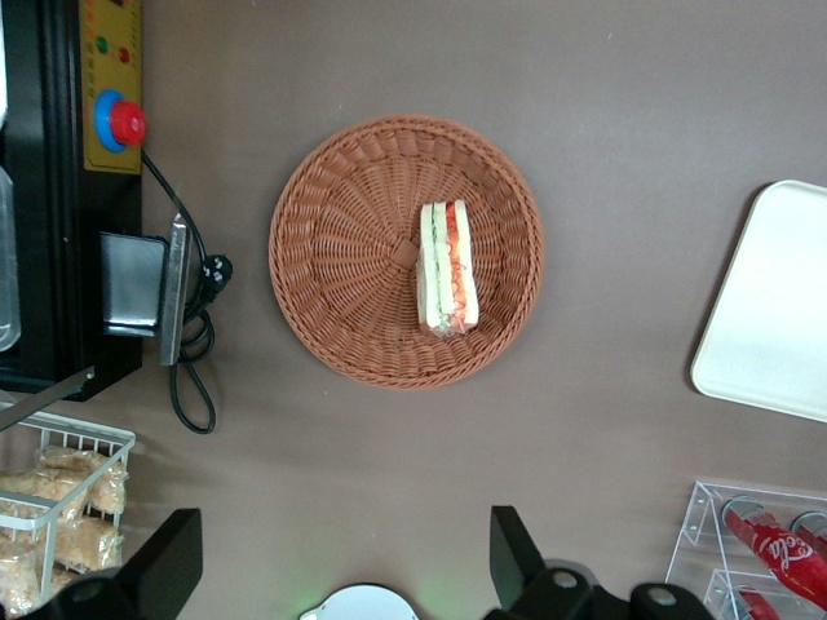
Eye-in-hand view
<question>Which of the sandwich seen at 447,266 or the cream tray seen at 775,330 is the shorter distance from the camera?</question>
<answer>sandwich</answer>
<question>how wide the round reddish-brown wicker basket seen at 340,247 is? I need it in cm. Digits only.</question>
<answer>29.2</answer>
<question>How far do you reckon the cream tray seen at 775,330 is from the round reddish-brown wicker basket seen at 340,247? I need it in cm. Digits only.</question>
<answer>52.9</answer>
